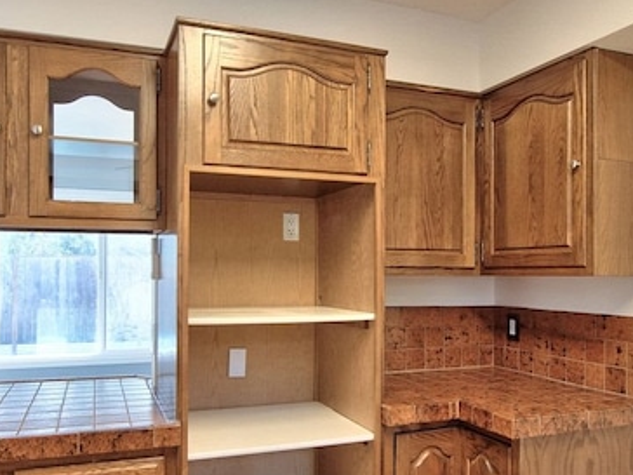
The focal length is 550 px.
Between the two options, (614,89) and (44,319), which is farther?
(44,319)

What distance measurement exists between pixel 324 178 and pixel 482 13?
1216 millimetres

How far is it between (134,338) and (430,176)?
2992 mm

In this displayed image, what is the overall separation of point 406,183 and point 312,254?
487 millimetres

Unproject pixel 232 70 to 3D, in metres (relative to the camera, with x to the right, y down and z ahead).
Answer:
(-0.27, -0.52, 1.74)

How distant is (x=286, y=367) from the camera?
2.23m

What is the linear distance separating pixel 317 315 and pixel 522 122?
1167 millimetres

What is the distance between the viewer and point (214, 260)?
2127 mm

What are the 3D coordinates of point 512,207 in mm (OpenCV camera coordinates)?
(790, -114, 2269)

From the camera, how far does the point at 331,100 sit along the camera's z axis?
186 centimetres

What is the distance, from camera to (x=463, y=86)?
2.49 m

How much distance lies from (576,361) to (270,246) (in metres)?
1.35

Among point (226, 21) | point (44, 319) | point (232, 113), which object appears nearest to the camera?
point (232, 113)

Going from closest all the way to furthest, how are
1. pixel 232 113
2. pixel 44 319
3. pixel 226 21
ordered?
pixel 232 113 < pixel 226 21 < pixel 44 319

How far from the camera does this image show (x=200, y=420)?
6.45 ft

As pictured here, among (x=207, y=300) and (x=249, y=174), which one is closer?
(x=249, y=174)

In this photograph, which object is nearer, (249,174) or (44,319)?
(249,174)

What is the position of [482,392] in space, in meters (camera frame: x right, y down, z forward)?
(0.64, 0.60, 2.11)

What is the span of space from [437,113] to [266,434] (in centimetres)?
149

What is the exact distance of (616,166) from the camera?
1983 mm

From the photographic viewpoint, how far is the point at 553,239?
81.4 inches

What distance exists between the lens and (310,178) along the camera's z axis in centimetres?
183

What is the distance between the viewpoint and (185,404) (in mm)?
1618
